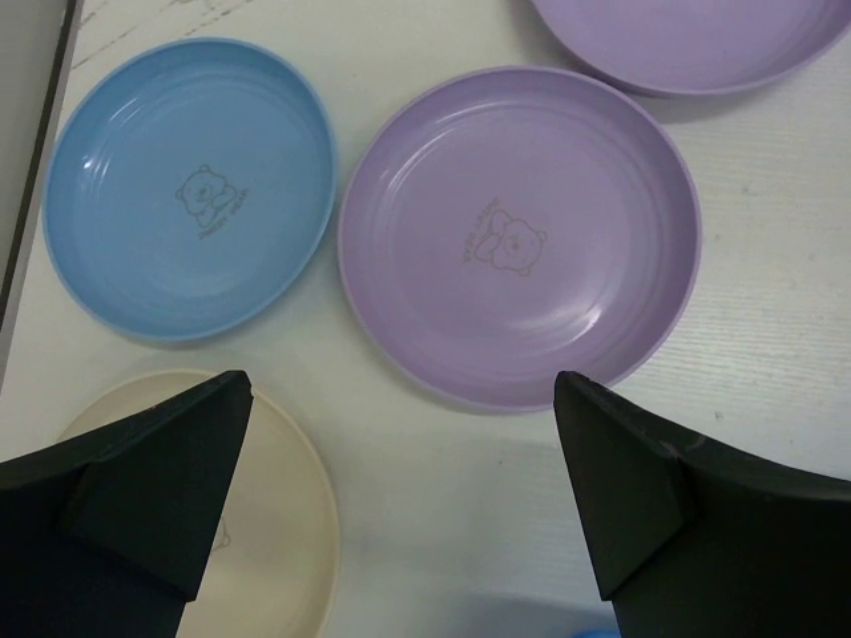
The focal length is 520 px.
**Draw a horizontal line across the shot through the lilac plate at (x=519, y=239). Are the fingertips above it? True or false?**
false

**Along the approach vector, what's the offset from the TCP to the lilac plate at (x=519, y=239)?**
6.0 inches

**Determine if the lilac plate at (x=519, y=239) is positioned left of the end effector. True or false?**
false

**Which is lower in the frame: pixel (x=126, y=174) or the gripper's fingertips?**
the gripper's fingertips

